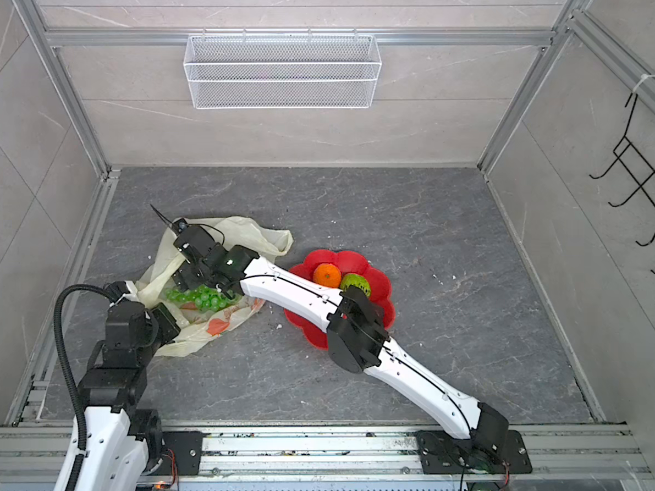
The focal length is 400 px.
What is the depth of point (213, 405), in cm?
81.0
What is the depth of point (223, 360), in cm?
86.5
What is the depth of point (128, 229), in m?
1.087
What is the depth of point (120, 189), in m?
1.183
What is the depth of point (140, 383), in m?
0.598
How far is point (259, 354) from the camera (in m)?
0.874
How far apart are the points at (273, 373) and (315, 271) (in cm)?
24.5
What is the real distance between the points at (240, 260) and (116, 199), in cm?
59.1
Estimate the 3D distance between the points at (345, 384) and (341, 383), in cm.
0.8
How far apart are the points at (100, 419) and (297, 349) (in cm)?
44.7
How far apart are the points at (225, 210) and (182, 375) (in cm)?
44.5
